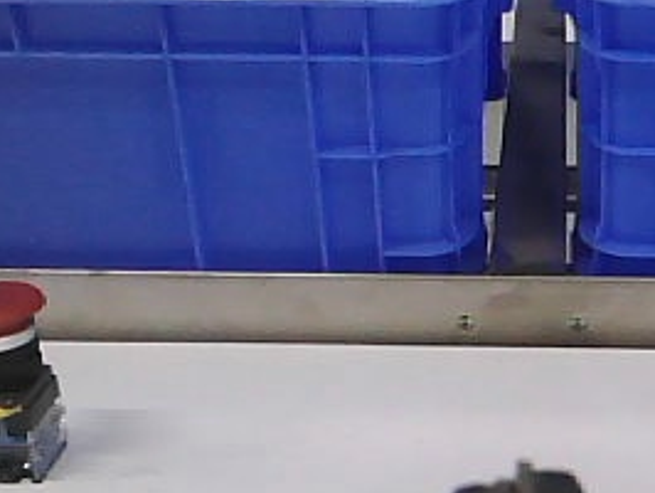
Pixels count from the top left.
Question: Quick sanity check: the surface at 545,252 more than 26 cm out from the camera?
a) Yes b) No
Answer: a

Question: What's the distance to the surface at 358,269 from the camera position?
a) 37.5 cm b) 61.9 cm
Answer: b

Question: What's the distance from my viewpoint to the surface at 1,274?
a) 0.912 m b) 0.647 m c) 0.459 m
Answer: b

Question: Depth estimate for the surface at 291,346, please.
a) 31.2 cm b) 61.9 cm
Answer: b

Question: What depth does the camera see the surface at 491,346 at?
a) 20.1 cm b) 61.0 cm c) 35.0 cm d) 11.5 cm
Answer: b

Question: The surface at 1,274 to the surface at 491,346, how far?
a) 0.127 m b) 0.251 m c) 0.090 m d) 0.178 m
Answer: b

